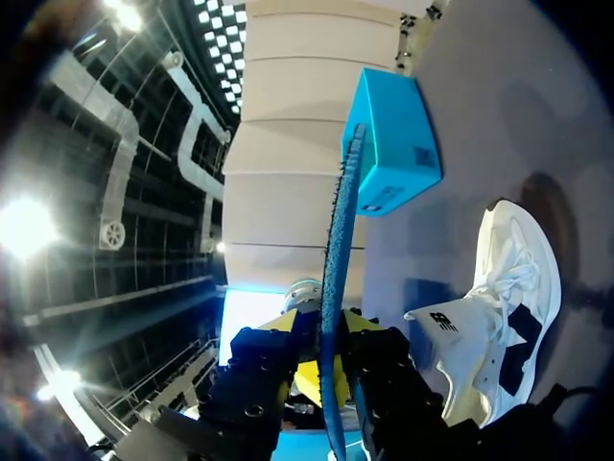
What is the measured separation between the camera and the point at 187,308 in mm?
5215

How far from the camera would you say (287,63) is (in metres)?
1.523

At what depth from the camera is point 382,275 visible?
2.166 ft

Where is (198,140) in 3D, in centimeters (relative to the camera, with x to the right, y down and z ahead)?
(-379.0, -296.0, 490.9)

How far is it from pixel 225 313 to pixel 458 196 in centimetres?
198.7

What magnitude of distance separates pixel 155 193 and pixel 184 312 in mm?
3751

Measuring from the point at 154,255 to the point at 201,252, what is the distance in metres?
1.992

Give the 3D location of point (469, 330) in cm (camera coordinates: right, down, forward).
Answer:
(11.0, 7.0, 10.7)

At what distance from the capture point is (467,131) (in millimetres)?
235

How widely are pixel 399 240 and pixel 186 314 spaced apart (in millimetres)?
6951

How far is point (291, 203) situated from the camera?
182.0 centimetres

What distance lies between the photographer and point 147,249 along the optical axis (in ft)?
12.168

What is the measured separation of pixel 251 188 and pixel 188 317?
5.924m

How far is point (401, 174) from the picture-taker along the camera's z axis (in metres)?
0.337

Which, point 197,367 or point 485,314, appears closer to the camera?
point 485,314

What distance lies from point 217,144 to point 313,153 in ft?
19.409

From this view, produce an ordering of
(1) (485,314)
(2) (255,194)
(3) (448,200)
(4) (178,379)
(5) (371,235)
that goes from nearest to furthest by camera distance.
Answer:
(1) (485,314) → (3) (448,200) → (5) (371,235) → (2) (255,194) → (4) (178,379)

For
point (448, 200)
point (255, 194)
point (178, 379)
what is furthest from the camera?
point (178, 379)

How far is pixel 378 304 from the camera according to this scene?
2.184 feet

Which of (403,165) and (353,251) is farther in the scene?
(353,251)

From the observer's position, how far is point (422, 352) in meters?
0.347

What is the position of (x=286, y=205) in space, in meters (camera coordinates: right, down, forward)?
(-0.314, -0.288, 1.821)

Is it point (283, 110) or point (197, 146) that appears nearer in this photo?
point (283, 110)
